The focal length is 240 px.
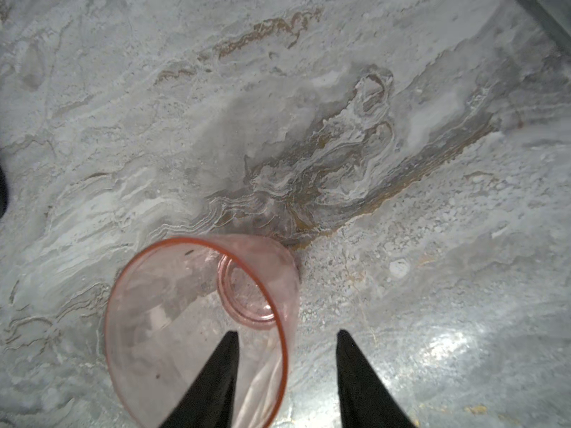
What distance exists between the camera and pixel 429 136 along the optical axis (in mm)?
135

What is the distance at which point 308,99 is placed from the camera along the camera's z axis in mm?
151

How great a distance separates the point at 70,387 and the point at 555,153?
36.7 centimetres

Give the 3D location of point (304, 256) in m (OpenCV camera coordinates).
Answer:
(0.012, 0.025, 0.154)

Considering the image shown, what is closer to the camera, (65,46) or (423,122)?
(423,122)

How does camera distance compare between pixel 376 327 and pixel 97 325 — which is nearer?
pixel 376 327

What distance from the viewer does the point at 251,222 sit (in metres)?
0.162

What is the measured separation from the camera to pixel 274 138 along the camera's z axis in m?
0.157

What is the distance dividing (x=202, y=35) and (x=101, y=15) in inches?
3.65

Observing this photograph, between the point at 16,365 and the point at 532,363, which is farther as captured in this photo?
the point at 16,365

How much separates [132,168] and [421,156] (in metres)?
0.200

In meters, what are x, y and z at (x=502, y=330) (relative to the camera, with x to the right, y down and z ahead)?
(0.118, 0.059, 0.129)

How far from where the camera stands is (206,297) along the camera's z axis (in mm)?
171

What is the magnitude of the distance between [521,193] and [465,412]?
4.58 inches

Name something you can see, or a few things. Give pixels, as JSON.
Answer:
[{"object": "pink glass", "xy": [197, 326]}]

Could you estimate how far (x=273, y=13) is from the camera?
15.5 cm

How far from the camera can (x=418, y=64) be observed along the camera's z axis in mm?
136

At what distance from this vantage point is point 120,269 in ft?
0.619
